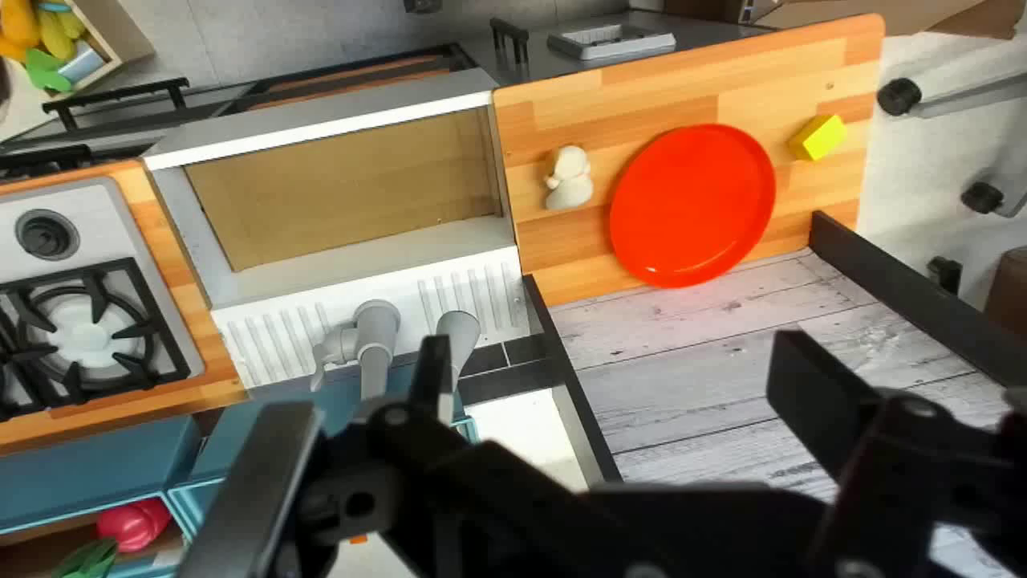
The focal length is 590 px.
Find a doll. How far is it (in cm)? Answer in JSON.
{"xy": [569, 179], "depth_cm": 59.6}
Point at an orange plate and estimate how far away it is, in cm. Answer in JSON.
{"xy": [693, 205], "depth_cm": 64.4}
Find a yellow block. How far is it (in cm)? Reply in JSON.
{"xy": [817, 137], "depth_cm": 60.8}
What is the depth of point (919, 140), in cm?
122.8
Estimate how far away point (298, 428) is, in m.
0.101
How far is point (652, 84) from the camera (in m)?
0.573
